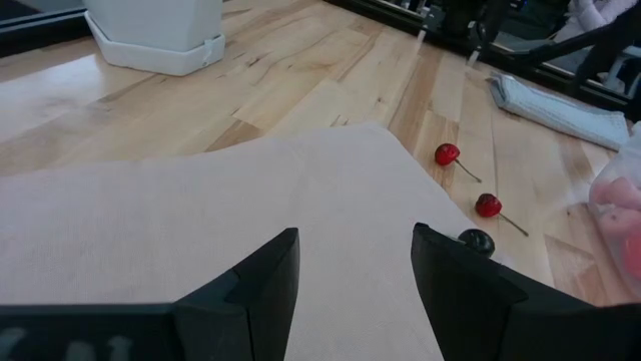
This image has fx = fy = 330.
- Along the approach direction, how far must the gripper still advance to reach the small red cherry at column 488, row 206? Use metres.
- approx. 0.162 m
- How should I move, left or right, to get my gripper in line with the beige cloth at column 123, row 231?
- left
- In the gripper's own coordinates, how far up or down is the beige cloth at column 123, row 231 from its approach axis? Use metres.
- down 0.037 m
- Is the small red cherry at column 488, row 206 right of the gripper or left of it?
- right
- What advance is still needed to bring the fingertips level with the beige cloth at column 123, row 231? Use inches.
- approx. 2.9 in
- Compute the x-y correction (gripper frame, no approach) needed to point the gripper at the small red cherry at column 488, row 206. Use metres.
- right 0.132 m; down 0.059 m
